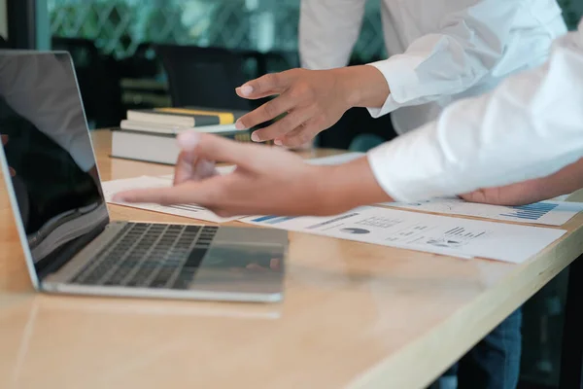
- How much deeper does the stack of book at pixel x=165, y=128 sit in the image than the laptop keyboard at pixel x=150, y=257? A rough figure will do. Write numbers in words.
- sixty-one centimetres
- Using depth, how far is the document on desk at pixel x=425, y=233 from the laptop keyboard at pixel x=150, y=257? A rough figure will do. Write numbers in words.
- twenty-nine centimetres
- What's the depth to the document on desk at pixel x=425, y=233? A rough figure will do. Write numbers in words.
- ninety-seven centimetres
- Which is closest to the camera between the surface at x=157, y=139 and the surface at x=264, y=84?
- the surface at x=264, y=84
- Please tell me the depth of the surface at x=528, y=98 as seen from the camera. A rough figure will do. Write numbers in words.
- seventy-seven centimetres
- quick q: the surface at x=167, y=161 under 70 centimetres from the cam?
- nope
